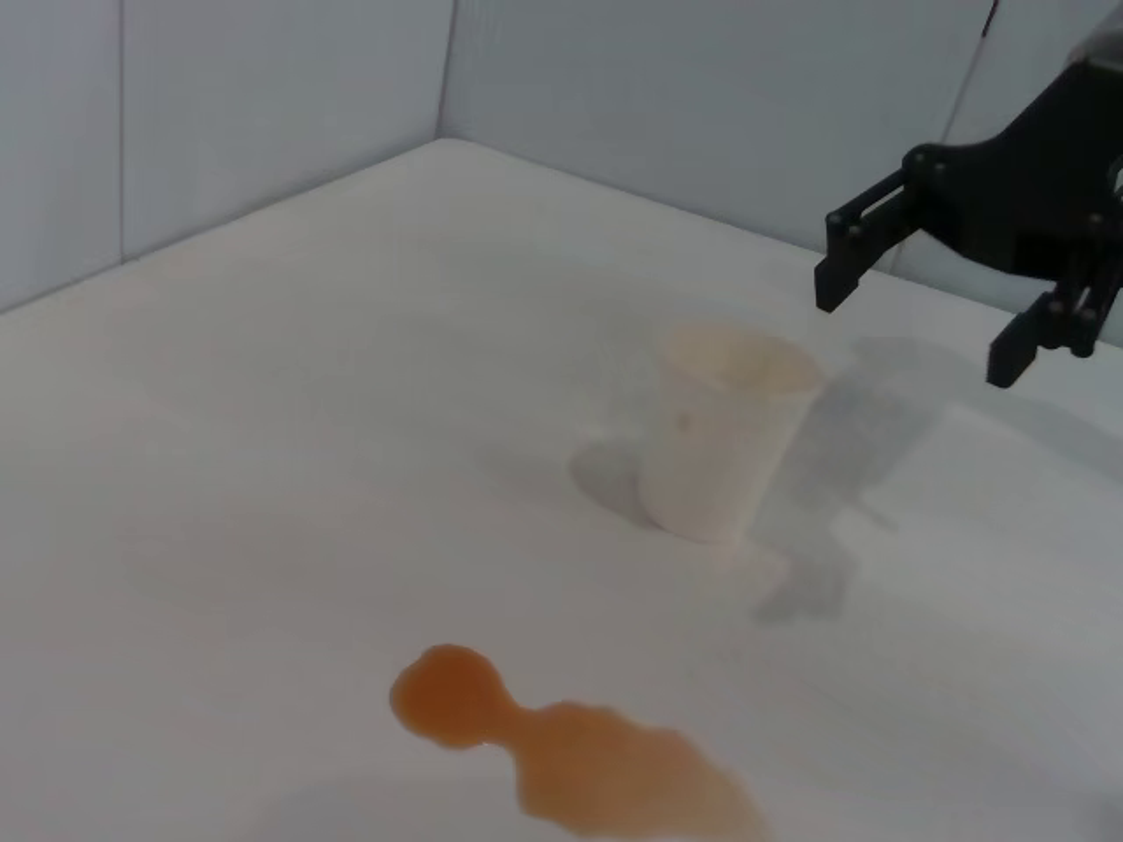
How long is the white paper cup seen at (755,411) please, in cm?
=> I'd say 9.6 cm.
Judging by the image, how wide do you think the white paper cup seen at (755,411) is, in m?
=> About 0.056 m.
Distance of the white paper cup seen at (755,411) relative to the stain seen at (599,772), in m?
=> Straight line: 0.158 m.
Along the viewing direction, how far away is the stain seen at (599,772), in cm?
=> Roughly 35.0 cm from the viewpoint.
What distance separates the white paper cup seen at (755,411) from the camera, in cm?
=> Estimated at 43.0 cm.
